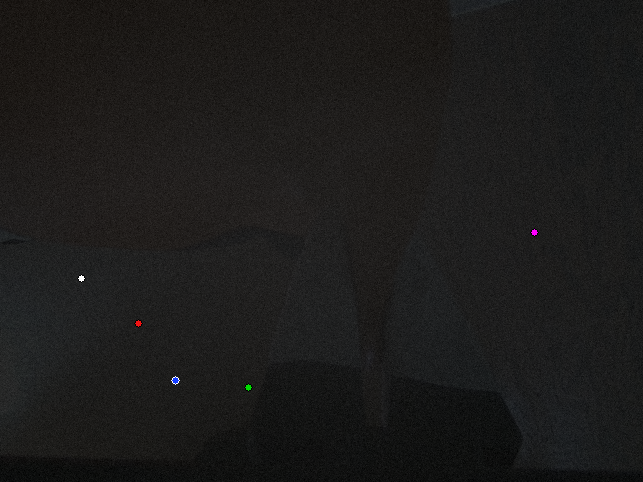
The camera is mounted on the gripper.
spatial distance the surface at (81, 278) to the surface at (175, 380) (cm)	15.5
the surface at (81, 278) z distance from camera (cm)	46.5
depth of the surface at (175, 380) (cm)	49.4
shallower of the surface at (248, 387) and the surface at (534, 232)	surface at (534, 232)
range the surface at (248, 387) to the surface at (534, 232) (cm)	32.8
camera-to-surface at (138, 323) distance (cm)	47.0
